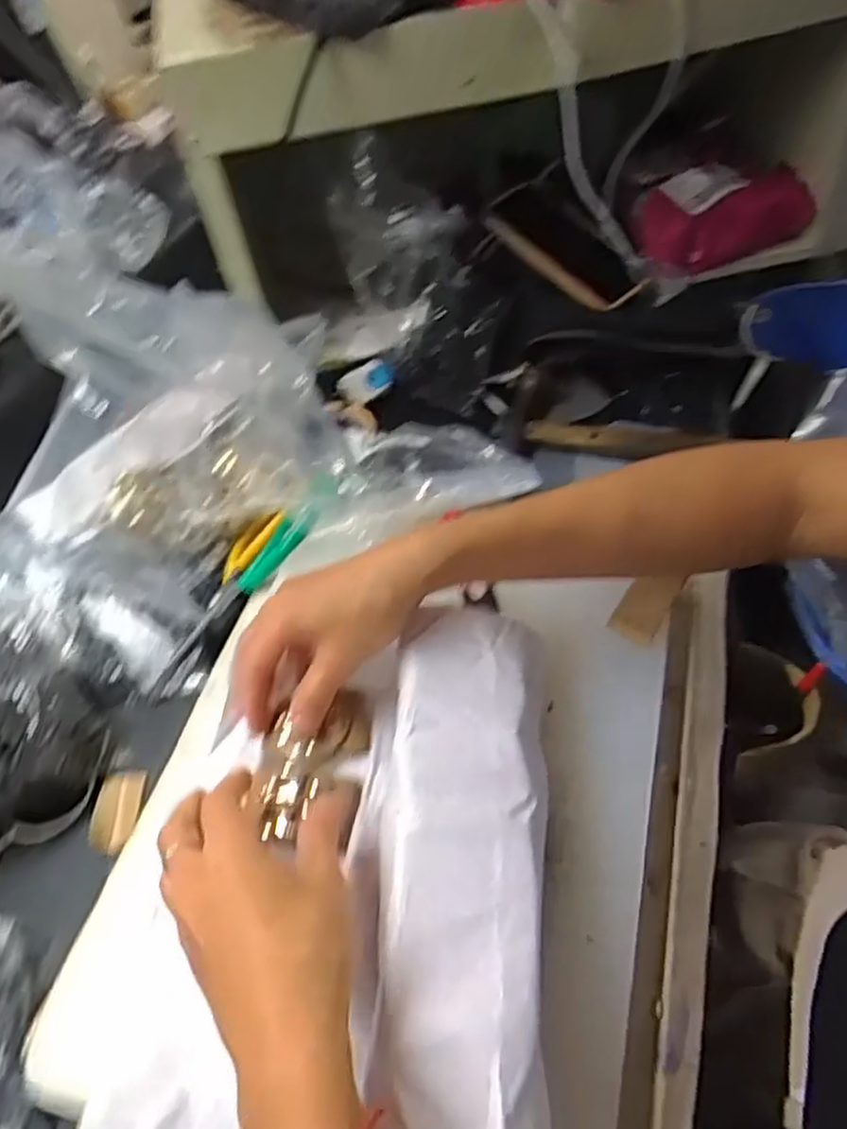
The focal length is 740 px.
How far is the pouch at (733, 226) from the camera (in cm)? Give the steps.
Edge pixels: (637, 244), (803, 181)
Physical span ≈ 17.3 cm
Span in the image = sqrt((803 - 637)^2 + (244 - 181)^2) = 178 px
Depth = focal length * physical span / span in the image = 740 * 17.3 / 178 = 71.9 cm
